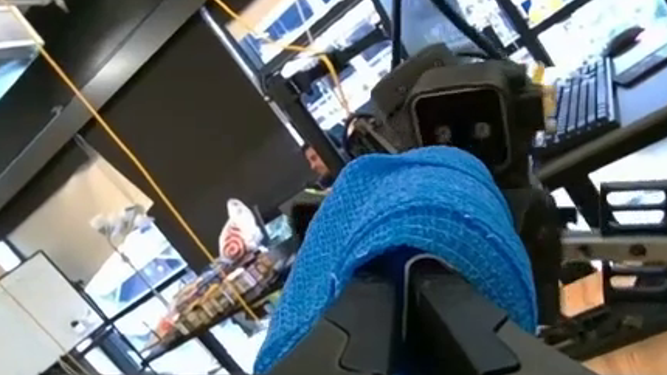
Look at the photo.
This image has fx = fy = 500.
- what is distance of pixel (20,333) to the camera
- Close to 410.9 centimetres.
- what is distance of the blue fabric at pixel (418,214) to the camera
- Close to 10.7 centimetres.
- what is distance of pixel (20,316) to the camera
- Close to 415.6 centimetres.
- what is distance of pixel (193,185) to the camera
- Close to 387.4 centimetres.
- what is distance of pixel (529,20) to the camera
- Close to 314.7 centimetres.
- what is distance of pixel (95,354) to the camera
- Close to 438.7 centimetres.
